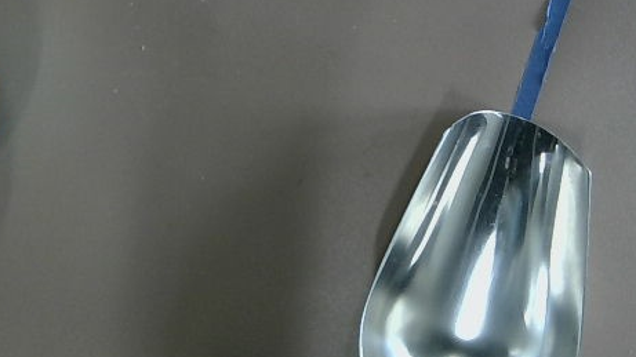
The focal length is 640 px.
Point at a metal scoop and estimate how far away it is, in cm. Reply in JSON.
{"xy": [475, 310], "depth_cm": 29.5}
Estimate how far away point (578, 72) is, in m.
0.307
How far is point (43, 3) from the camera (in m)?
0.312
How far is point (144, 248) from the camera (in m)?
0.321
